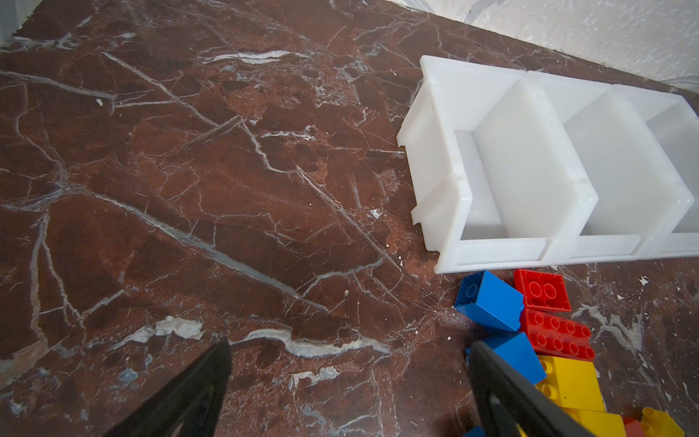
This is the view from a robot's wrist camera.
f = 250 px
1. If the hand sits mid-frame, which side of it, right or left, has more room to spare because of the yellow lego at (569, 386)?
left
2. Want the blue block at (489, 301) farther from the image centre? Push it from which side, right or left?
left
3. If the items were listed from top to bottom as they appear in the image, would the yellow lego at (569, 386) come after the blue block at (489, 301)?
yes
